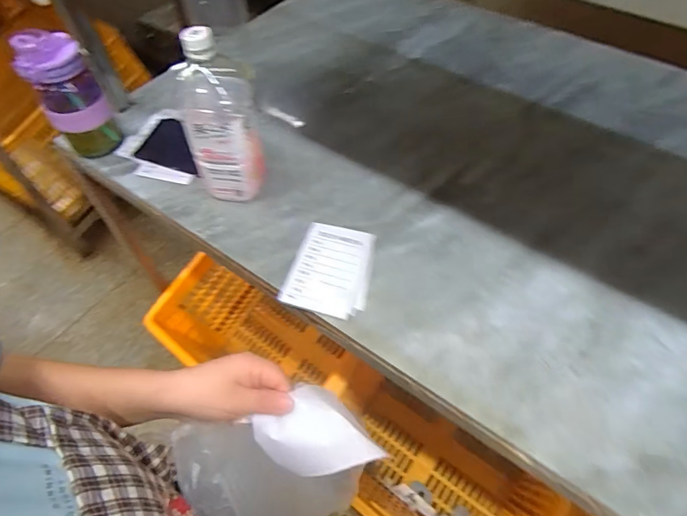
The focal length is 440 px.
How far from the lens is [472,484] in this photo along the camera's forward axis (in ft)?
3.77

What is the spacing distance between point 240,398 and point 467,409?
0.24 m

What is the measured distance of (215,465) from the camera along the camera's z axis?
449 mm

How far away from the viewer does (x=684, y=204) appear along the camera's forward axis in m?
0.58

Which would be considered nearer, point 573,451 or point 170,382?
point 170,382

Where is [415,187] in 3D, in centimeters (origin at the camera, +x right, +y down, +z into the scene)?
(10.8, -10.5, 65.7)

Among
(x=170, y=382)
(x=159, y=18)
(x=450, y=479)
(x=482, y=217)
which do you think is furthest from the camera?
(x=159, y=18)

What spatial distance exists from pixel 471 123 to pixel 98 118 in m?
0.58

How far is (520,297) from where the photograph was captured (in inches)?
21.44

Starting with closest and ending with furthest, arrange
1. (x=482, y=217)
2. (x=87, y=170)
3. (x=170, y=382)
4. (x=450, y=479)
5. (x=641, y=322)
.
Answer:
(x=170, y=382), (x=641, y=322), (x=482, y=217), (x=87, y=170), (x=450, y=479)

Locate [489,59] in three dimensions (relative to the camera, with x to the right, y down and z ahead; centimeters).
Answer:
(27.7, -37.7, 84.0)

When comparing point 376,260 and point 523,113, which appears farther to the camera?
point 523,113

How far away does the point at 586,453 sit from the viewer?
1.440 feet

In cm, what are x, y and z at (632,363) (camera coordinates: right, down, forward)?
(32.4, 11.9, 49.5)

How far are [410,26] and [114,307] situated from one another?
1430mm

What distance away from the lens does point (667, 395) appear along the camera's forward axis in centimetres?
47.4

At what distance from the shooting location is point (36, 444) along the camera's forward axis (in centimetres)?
24.7

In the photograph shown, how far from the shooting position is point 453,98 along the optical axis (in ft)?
2.53

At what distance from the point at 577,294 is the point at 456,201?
0.658ft

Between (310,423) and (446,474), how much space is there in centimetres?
93.4

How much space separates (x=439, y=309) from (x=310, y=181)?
0.27m

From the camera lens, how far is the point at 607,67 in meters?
0.82

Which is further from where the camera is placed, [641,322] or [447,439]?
[447,439]
